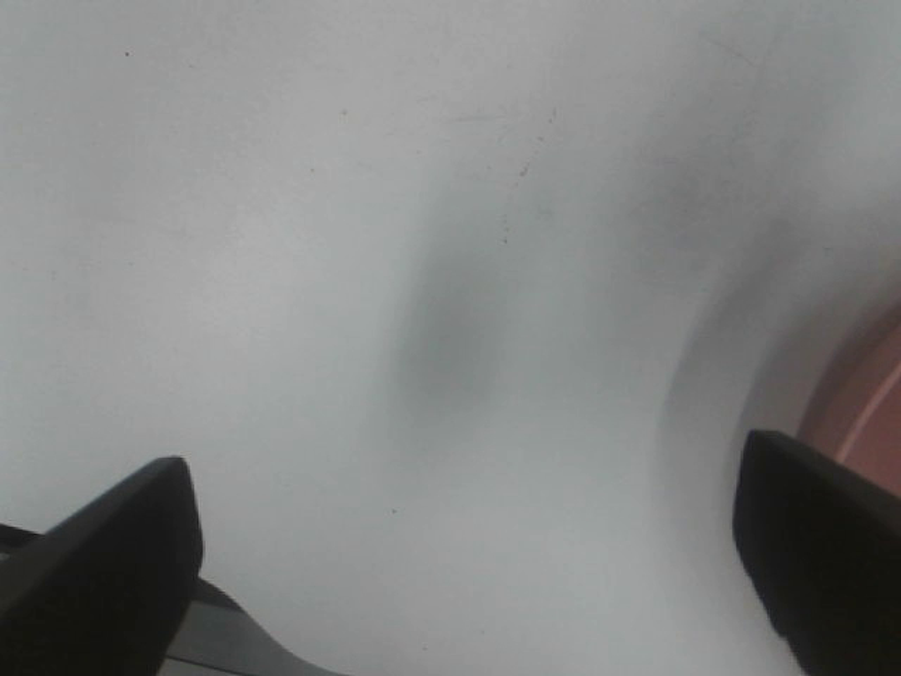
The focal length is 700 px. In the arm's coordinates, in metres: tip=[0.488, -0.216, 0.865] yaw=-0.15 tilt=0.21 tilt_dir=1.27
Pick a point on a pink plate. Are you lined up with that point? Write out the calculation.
Pink plate: pixel (862, 409)
Going straight down, the gripper lands at: (432, 355)
Gap right in the image: about 0.133 m
Gap up in the image: about -0.013 m
Image right, in the arm's axes = (cos(yaw), sin(yaw)) = (cos(-0.15), sin(-0.15)) = (0.989, -0.149)
Image up, in the arm's axes = (-sin(yaw), cos(yaw)) = (0.149, 0.989)
Move = gap right * image right + gap up * image up = 0.133 * (0.989, -0.149) + (-0.013) * (0.149, 0.989) = (0.130, -0.033) m
Target = tip + move = (0.488, -0.216) + (0.130, -0.033) = (0.618, -0.249) m
Distance to move = sqrt(0.130^2 + (-0.033)^2) = 0.134 m
Lined up (within 0.02 m)? 0.134 >= 0.02, so no
